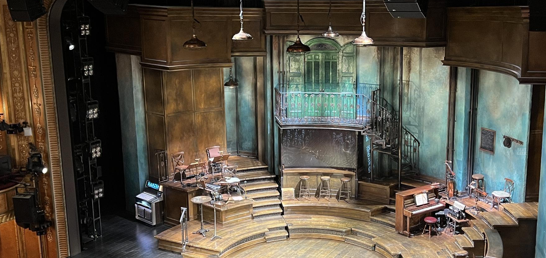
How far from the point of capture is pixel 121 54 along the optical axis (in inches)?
562

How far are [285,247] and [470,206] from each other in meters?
4.04

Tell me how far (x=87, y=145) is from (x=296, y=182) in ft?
16.6

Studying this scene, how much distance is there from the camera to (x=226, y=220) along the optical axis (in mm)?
13239

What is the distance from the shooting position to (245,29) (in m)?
13.8

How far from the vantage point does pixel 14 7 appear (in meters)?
9.53

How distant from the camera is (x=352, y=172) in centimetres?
1414

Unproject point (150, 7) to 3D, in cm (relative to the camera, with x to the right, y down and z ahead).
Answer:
(-269, -268, 1299)

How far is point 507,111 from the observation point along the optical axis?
39.3 ft

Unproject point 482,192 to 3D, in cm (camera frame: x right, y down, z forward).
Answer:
(452, 137, 1240)

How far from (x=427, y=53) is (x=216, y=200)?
5.96 meters

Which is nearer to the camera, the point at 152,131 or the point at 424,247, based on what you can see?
the point at 424,247

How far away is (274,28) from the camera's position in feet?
44.8

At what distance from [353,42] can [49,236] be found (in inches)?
284

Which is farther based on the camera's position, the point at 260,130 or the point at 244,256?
the point at 260,130

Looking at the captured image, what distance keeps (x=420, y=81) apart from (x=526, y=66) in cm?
446

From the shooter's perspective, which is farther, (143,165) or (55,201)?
(143,165)

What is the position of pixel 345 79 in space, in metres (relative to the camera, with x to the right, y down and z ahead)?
(1.81, -1.23, 14.44)

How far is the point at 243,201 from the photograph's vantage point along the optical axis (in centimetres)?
1359

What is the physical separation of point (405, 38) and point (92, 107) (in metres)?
6.75

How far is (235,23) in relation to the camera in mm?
13747
